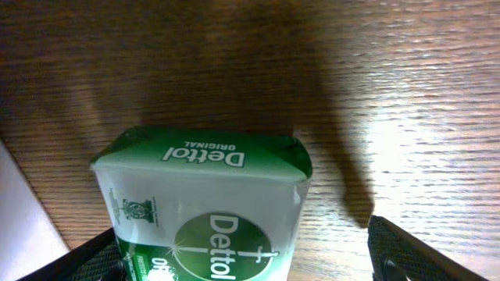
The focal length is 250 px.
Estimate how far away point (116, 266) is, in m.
0.079
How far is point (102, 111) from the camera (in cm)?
8.3
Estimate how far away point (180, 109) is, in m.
0.081
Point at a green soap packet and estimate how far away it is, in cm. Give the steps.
Pixel: (204, 188)
Edges: (106, 203), (301, 203)
Apparent span = 301 − 106 = 195 px
Actual span ≈ 5.2 cm
Distance from the camera = focal length × actual span / apparent span = 250 × 5.2 / 195 = 6.7 cm
